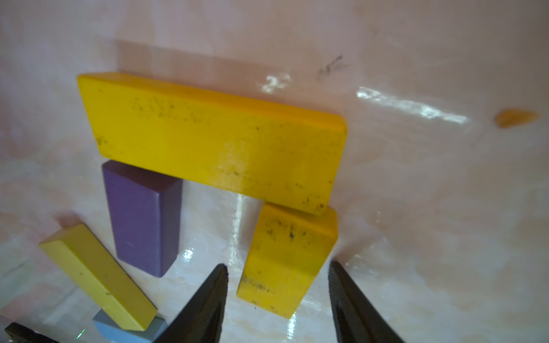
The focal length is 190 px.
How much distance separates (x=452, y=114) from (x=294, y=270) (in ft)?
0.254

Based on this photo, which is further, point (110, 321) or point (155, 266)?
point (110, 321)

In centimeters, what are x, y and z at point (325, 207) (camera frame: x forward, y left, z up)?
(6.7, -1.8, -1.3)

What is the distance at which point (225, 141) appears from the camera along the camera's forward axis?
0.208ft

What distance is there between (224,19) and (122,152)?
0.193 ft

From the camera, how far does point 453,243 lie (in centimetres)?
8.1

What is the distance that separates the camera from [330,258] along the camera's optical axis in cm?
9.8

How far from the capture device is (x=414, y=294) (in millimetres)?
96

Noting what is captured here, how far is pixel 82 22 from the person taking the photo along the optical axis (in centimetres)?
7.4

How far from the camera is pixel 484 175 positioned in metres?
0.067

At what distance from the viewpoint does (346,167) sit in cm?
7.7

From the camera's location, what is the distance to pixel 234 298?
0.133 meters

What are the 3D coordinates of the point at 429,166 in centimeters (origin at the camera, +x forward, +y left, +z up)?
(7.0, -5.7, 0.0)

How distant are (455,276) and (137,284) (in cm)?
20.9

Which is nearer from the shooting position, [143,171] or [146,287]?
[143,171]

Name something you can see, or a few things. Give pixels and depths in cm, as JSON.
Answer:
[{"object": "short yellow block", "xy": [288, 255], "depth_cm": 7.9}, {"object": "purple block", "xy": [139, 216], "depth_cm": 8.9}, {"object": "yellow bar", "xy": [214, 139], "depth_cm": 6.4}]

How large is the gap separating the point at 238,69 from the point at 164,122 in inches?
1.22

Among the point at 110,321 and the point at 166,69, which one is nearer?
the point at 166,69
